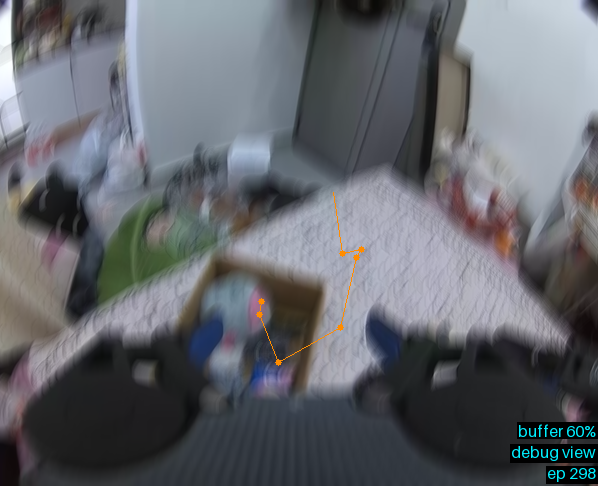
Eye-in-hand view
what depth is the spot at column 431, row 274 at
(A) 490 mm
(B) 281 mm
A

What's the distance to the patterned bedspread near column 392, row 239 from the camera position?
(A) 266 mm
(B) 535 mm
B

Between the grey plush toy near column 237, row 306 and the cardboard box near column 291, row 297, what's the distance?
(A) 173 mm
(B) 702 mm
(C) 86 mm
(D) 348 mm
C

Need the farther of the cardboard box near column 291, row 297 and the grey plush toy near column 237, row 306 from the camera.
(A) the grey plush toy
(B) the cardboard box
B

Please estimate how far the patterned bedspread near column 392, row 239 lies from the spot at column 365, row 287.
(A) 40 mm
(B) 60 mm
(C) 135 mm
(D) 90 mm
C

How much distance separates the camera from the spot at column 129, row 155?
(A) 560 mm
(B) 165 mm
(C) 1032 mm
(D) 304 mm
C

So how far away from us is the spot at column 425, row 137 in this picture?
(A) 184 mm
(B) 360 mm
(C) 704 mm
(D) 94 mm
C

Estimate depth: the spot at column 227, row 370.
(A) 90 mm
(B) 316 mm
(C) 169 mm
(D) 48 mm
B

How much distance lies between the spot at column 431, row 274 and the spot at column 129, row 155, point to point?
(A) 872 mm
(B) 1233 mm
B

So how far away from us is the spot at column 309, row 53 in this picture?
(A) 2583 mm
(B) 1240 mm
B

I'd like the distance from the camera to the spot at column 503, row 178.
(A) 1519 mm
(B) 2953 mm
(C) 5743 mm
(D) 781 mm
D

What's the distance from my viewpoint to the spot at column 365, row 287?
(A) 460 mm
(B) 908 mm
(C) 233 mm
A

